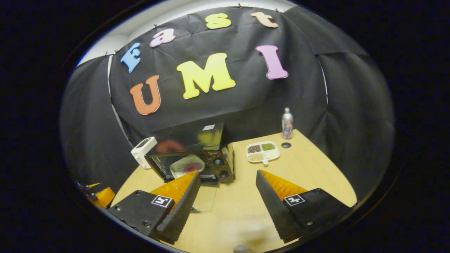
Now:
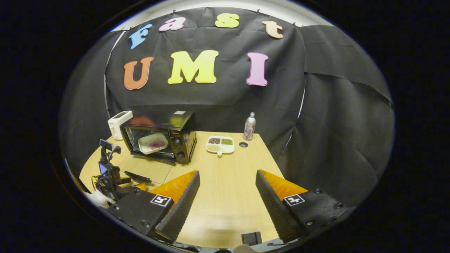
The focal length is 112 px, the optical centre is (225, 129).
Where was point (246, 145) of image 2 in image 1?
[290, 145]
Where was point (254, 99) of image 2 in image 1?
[281, 93]
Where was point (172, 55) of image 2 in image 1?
[178, 68]
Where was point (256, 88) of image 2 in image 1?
[278, 81]
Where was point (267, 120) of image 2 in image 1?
[299, 112]
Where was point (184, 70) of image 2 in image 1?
[197, 81]
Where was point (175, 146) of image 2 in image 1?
[217, 167]
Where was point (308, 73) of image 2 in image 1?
[318, 54]
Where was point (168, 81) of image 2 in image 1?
[184, 96]
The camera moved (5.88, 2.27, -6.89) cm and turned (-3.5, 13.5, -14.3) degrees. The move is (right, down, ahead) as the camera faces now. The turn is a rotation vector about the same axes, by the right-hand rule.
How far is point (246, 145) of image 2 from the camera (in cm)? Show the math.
Match in image 1: (290, 145)
Lens distortion: too large to triangulate
Depth by eye ≈ 64.1 cm
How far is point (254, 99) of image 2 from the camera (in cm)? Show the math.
Match in image 1: (281, 93)
Lens distortion: too large to triangulate
Depth by eye ≈ 75.4 cm
